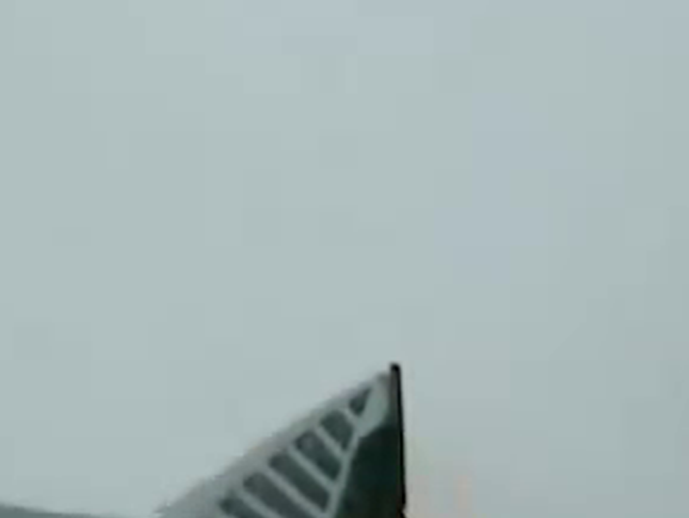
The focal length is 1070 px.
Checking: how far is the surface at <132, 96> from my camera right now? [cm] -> I'd say 44.2 cm.
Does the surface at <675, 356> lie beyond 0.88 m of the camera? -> Nope
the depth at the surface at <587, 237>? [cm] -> The surface at <587, 237> sits about 46.5 cm away.
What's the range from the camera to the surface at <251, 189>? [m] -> I'd say 0.459 m.
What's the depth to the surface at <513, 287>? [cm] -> It's 47.8 cm away.
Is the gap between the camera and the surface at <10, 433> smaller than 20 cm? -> Nope
